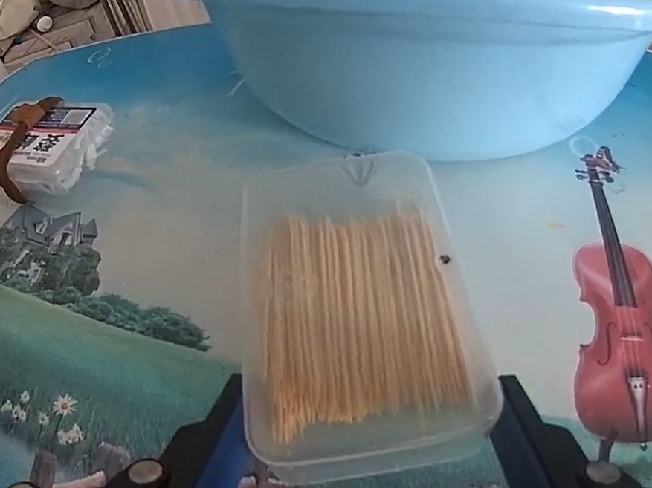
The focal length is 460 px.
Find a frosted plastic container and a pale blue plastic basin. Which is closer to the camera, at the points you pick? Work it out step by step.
Frosted plastic container: at (340, 192), depth ≈ 16.6 cm
Pale blue plastic basin: at (369, 58), depth ≈ 11.8 cm
Depths: 11.8 < 16.6
Answer: pale blue plastic basin
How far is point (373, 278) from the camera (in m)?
0.142
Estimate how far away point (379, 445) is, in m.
0.117
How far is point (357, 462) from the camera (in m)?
0.116
